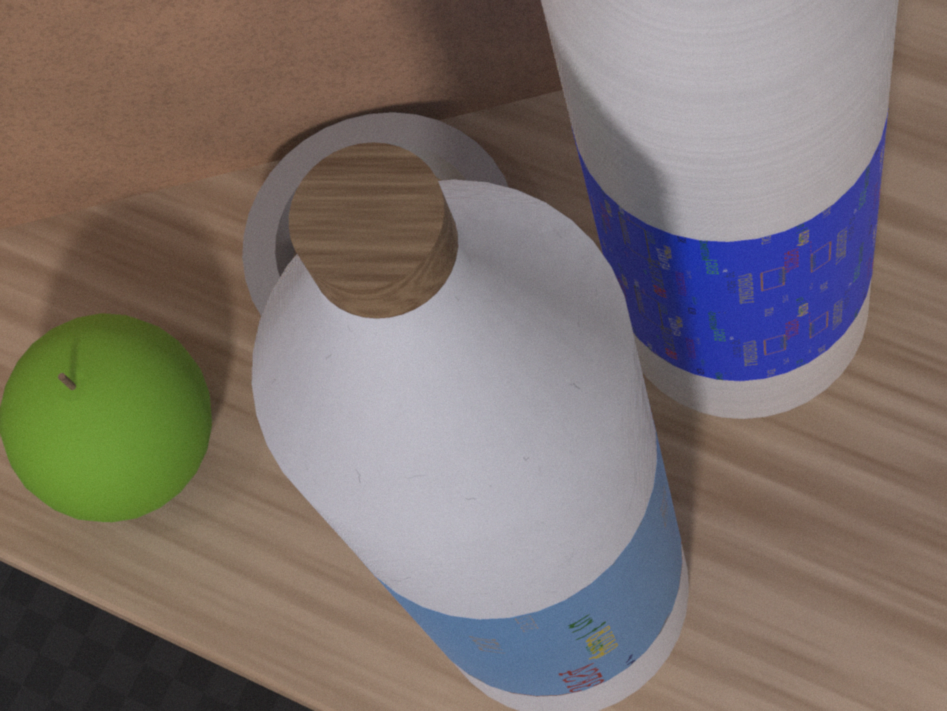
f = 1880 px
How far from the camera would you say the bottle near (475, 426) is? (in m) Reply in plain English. The bottle near (475, 426) lies at roughly 0.390 meters from the camera.
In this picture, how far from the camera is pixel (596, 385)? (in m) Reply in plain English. The image puts pixel (596, 385) at a depth of 0.408 meters.
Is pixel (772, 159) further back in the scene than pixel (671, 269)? No.
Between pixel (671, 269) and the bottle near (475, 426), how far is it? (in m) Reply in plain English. In the real scene, the bottle near (475, 426) and pixel (671, 269) are separated by 0.163 meters, point to point.
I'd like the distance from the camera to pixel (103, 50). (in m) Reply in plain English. The depth of pixel (103, 50) is 0.626 meters.
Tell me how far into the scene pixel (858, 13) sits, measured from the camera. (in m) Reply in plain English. Pixel (858, 13) appears at a camera distance of 0.433 meters.
